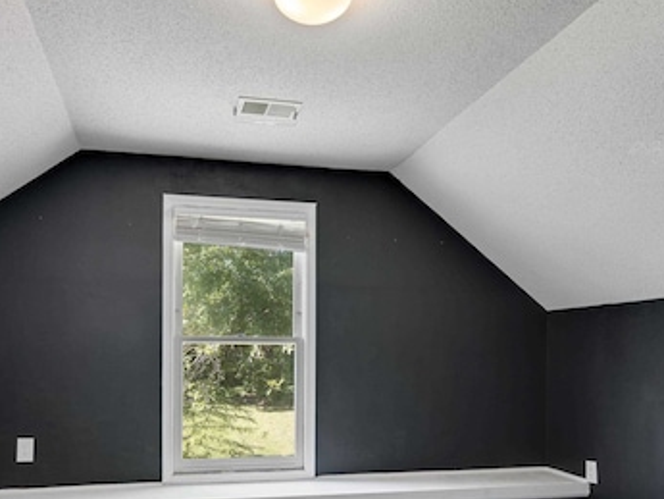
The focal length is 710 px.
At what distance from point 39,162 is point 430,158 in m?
2.10

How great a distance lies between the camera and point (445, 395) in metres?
4.45

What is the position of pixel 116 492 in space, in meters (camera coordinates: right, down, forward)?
(-1.17, 1.31, 3.69)

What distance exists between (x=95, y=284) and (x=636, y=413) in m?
3.07

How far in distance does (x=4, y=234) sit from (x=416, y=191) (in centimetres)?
242

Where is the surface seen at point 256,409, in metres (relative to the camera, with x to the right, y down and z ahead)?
(-0.45, 0.97, 4.20)

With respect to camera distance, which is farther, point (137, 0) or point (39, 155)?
point (39, 155)

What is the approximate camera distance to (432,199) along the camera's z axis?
14.5 ft

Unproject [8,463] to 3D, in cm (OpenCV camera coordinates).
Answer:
(-175, 116, 369)

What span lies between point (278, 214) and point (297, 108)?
1046 millimetres

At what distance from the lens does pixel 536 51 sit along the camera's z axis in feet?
9.05

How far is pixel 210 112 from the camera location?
3436 mm

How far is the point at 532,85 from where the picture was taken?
296cm

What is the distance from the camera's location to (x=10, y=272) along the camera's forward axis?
12.6ft

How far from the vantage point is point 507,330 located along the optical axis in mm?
4622

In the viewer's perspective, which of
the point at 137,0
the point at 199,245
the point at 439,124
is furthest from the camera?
the point at 199,245

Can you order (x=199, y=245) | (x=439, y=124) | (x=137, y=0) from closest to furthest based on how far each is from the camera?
1. (x=137, y=0)
2. (x=439, y=124)
3. (x=199, y=245)

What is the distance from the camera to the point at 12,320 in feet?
12.5

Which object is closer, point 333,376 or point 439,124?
point 439,124

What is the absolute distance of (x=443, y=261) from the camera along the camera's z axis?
15.0 ft

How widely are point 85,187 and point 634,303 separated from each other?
3.12 meters

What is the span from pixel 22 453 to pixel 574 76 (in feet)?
10.7
